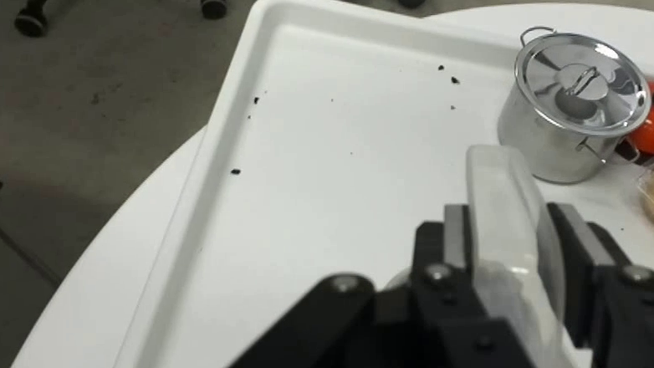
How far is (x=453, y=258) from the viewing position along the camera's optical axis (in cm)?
13.6

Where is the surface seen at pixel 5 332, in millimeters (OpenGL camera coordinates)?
(-555, -258, -1132)

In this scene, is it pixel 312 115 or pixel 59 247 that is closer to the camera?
pixel 312 115

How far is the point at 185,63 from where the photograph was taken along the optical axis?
1.400 m

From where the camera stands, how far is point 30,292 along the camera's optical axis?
1168 millimetres

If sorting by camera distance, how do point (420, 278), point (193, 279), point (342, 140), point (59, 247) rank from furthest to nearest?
point (59, 247) → point (342, 140) → point (193, 279) → point (420, 278)

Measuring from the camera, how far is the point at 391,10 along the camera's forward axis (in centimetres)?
151.0

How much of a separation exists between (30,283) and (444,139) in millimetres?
964

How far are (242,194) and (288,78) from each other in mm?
108

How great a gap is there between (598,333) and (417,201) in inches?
12.44

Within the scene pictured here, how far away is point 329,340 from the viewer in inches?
4.10

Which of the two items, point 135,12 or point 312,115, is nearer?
point 312,115

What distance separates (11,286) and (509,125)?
103.6cm

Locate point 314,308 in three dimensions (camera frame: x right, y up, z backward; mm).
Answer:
(-2, -23, -114)

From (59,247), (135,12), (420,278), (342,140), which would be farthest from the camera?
(135,12)

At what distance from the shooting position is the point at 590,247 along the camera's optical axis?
14.1 cm

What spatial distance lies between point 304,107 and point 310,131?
2.2 cm

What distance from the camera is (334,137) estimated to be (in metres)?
0.475

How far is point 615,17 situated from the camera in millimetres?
547

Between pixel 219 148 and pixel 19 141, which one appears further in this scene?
pixel 19 141

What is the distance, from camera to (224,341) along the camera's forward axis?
15.55 inches

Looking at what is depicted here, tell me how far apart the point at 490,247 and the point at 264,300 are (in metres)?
0.281

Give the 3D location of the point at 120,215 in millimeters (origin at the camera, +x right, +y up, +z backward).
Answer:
(-139, -21, -432)
